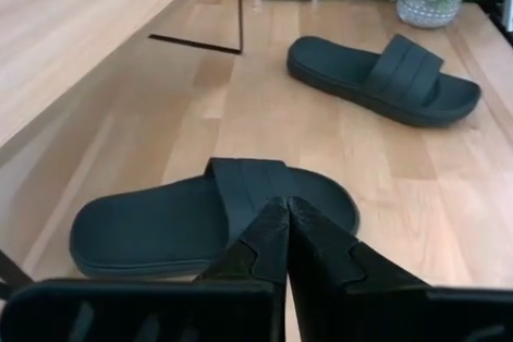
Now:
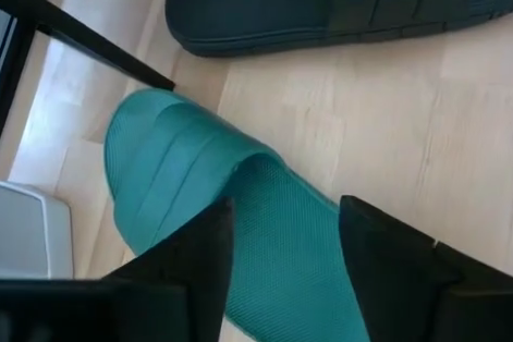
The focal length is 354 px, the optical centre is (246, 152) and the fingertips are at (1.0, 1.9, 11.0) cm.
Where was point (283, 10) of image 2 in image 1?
[181, 243]
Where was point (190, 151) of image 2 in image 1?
out of view
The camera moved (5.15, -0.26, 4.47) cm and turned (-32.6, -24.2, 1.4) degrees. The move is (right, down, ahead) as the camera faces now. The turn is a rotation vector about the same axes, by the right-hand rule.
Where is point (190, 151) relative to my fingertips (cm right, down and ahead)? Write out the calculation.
Match in image 1: out of view, so can't triangulate
Depth ≈ 18.9 cm
Right of the camera = (x - centre x) · depth / focal length = (190 - 246) · 18.9 / 354 = -3.0 cm
Down from the camera = (y - centre y) · depth / focal length = (151 - 152) · 18.9 / 354 = -0.1 cm
From the fingertips = (right, down, depth) - fingertips = (-3.0, -0.1, 18.9) - (1.0, 1.9, 11.0) = (-4.0, -2.0, 7.9) cm
Between the fingers? no
